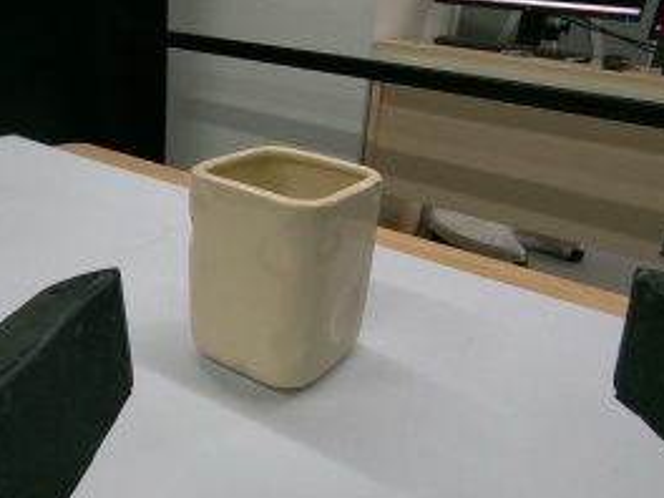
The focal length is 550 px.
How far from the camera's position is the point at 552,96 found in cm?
102.5

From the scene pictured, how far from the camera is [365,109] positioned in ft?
4.96

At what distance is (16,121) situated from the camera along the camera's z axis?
138.0cm

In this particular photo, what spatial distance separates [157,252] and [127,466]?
218 mm

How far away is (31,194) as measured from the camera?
0.51 meters

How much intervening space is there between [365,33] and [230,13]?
1.434ft

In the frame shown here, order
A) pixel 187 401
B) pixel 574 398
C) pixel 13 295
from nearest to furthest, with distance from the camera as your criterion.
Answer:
1. pixel 187 401
2. pixel 574 398
3. pixel 13 295

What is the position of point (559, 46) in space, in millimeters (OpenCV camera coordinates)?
(771, -687, 1864)

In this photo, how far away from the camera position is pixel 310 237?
0.24 meters

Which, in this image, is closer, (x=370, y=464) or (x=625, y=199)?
(x=370, y=464)

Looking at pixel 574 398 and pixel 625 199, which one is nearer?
pixel 574 398

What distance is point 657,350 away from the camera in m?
0.09

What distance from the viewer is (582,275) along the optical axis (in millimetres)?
1887

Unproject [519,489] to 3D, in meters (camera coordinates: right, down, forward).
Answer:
(0.082, 0.105, 0.238)

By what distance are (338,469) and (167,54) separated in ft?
5.39

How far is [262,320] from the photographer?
26.3cm

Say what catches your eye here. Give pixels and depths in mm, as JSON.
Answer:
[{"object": "cup", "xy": [282, 262], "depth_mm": 247}, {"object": "wooden desk", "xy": [602, 144], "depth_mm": 1261}]

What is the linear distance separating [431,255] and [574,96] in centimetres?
66.4
